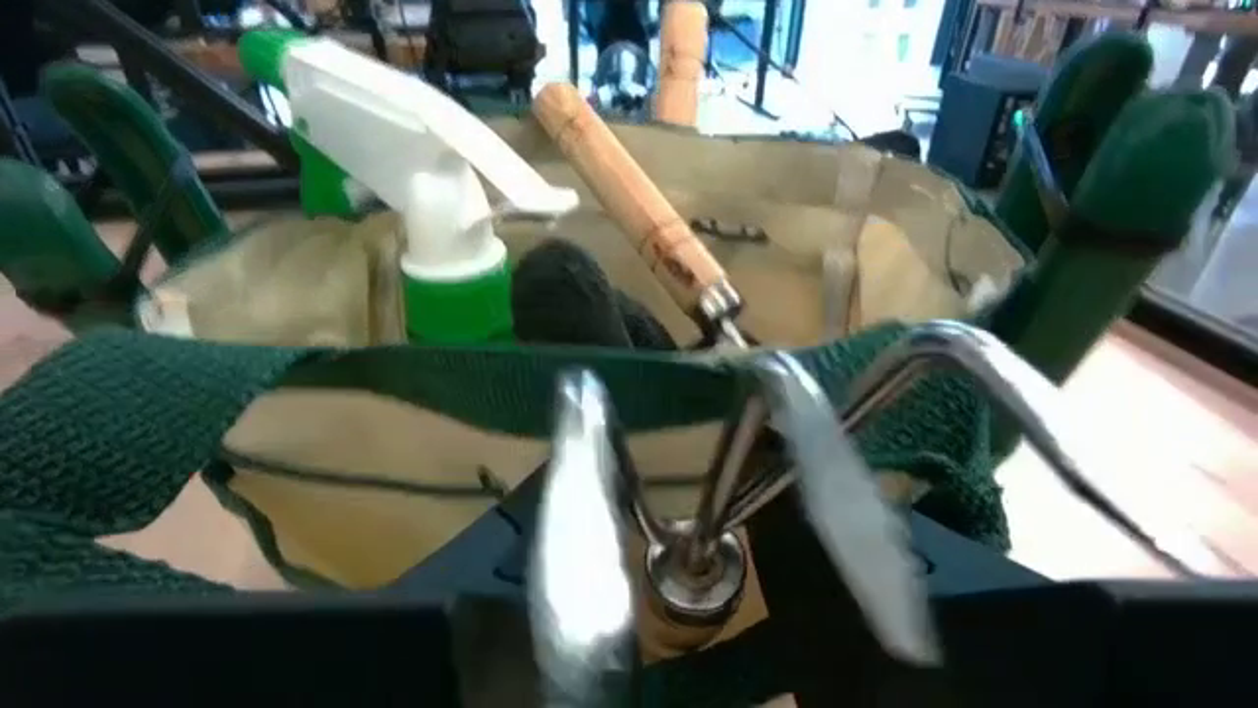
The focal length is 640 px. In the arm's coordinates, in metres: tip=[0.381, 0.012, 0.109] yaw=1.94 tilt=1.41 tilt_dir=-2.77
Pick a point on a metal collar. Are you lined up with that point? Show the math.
Metal collar: pixel (688, 577)
Where the gripper would land if lowered vertically: below the picture
Gap right in the picture ~ -0.002 m
Gap up in the picture ~ -0.025 m (measured in the arm's xy plane; from this camera angle, the point appears above the landing spot)
Picture right, in the arm's axes = (cos(yaw), sin(yaw)) = (cos(1.94), sin(1.94)) = (-0.361, 0.933)
Picture up, in the arm's axes = (-sin(yaw), cos(yaw)) = (-0.933, -0.361)
Move = gap right * picture right + gap up * picture up = -0.002 * (-0.361, 0.933) + (-0.025) * (-0.933, -0.361) = (0.024, 0.007) m
New position = tip + move = (0.381, 0.012) + (0.024, 0.007) = (0.405, 0.019) m
Length of the move = sqrt(0.024**2 + 0.007**2) = 0.025 m
Lined up (within 0.02 m)? 0.025 >= 0.02, so no
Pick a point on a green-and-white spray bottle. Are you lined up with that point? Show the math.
Green-and-white spray bottle: pixel (423, 179)
Where the gripper would land if lowered vertically: below the picture
Gap right in the picture ~ -0.057 m
Gap up in the picture ~ 0.065 m
Picture right, in the arm's axes = (cos(yaw), sin(yaw)) = (cos(1.94), sin(1.94)) = (-0.361, 0.933)
Picture up, in the arm's axes = (-sin(yaw), cos(yaw)) = (-0.933, -0.361)
Move = gap right * picture right + gap up * picture up = -0.057 * (-0.361, 0.933) + 0.065 * (-0.933, -0.361) = (-0.040, -0.077) m
New position = tip + move = (0.381, 0.012) + (-0.040, -0.077) = (0.341, -0.065) m
Length of the move = sqrt((-0.040)**2 + (-0.077)**2) = 0.087 m
Lined up (within 0.02 m)? 0.087 >= 0.02, so no
